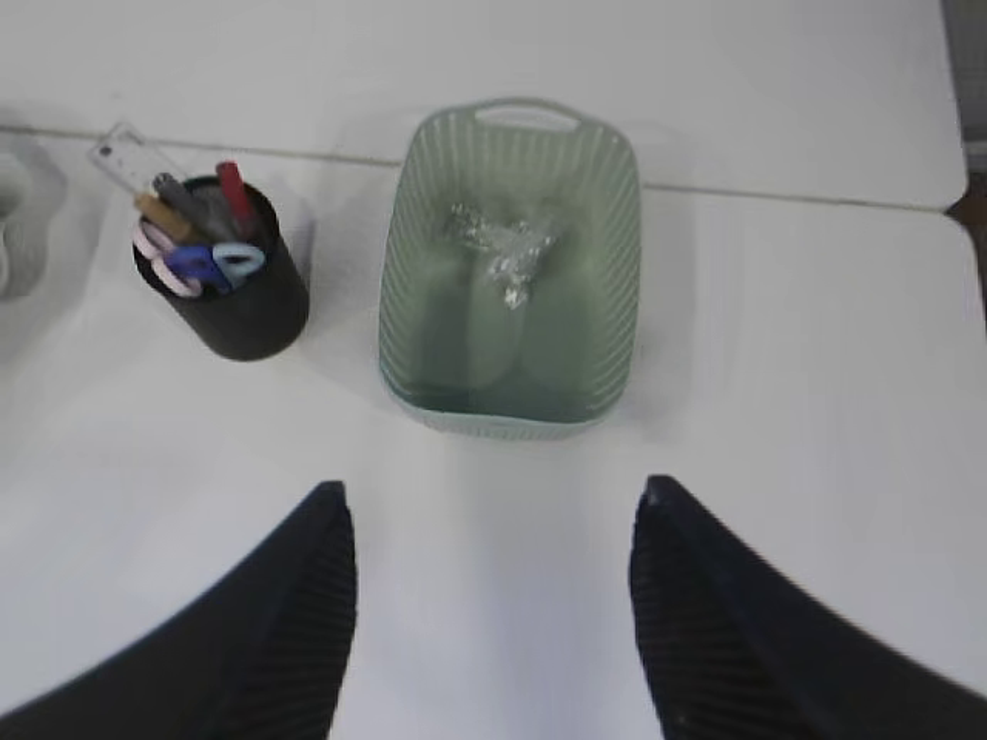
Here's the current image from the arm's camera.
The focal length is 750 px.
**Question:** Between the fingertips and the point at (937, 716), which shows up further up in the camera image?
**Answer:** the fingertips

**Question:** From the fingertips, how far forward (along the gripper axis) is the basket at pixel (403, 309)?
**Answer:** ~35.2 cm

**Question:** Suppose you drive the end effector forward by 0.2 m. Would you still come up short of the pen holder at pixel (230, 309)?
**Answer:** yes

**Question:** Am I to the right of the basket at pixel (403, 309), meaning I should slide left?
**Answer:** yes

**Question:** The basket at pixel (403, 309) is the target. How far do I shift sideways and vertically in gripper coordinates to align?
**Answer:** 4.9 cm to the left / 10.9 cm down

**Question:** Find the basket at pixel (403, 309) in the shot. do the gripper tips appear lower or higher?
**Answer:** lower

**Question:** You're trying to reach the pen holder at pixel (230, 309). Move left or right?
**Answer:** left

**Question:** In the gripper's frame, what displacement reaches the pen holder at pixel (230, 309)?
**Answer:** 14.4 cm to the left / 9.1 cm down / 31.0 cm forward

